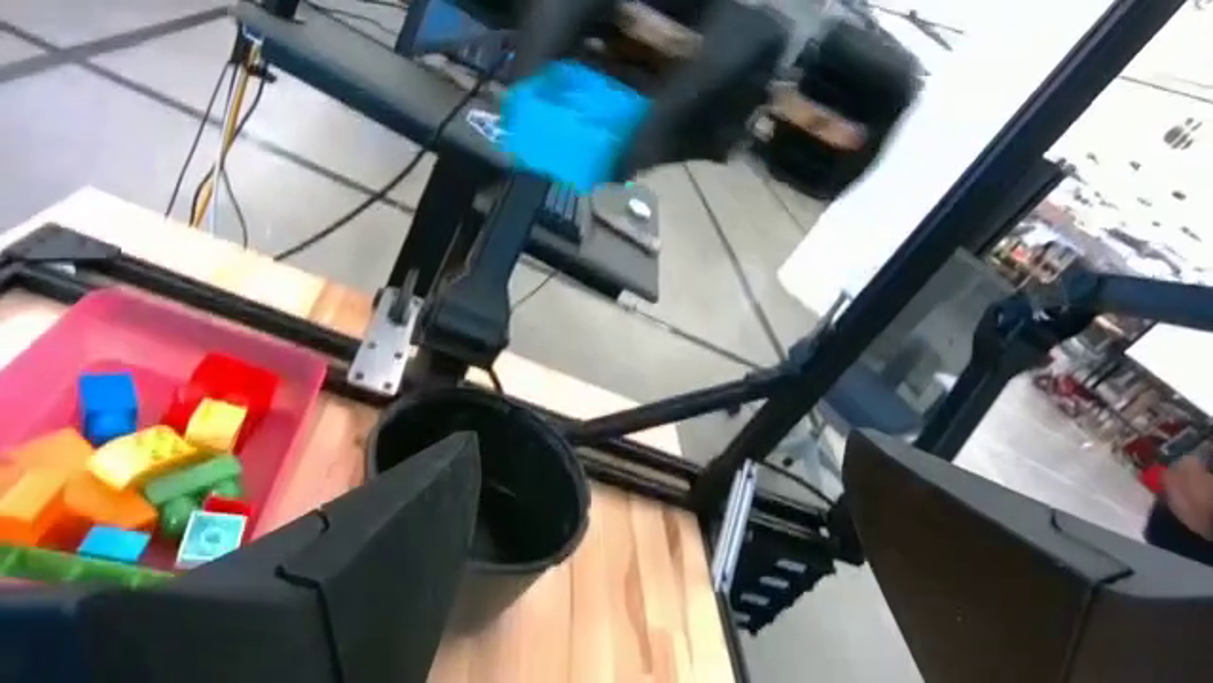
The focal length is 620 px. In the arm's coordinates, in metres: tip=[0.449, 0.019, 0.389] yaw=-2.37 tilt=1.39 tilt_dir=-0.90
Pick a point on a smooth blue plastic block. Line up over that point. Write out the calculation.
Smooth blue plastic block: pixel (571, 110)
Spot straight below the gripper: below the image
Offset right in the image ~ -0.038 m
Offset up in the image ~ 0.097 m
Image right, in the arm's axes = (cos(yaw), sin(yaw)) = (cos(-2.37), sin(-2.37)) = (-0.717, -0.697)
Image up, in the arm's axes = (-sin(yaw), cos(yaw)) = (0.697, -0.717)
Move = offset right * image right + offset up * image up = -0.038 * (-0.717, -0.697) + 0.097 * (0.697, -0.717) = (0.095, -0.043) m
Target = tip + move = (0.449, 0.019) + (0.095, -0.043) = (0.544, -0.024) m
Length of the move = sqrt(0.095**2 + (-0.043)**2) = 0.104 m
Lined up to begin with (within 0.02 m)? 0.104 >= 0.02, so no
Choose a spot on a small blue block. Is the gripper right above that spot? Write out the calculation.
Small blue block: pixel (116, 543)
Spot straight below the gripper: below the image
Offset right in the image ~ -0.176 m
Offset up in the image ~ 0.183 m
Image right, in the arm's axes = (cos(yaw), sin(yaw)) = (cos(-2.37), sin(-2.37)) = (-0.717, -0.697)
Image up, in the arm's axes = (-sin(yaw), cos(yaw)) = (0.697, -0.717)
Move = offset right * image right + offset up * image up = -0.176 * (-0.717, -0.697) + 0.183 * (0.697, -0.717) = (0.254, -0.009) m
Target = tip + move = (0.449, 0.019) + (0.254, -0.009) = (0.703, 0.010) m
Length of the move = sqrt(0.254**2 + (-0.009)**2) = 0.254 m
Lined up (within 0.02 m)? 0.254 >= 0.02, so no
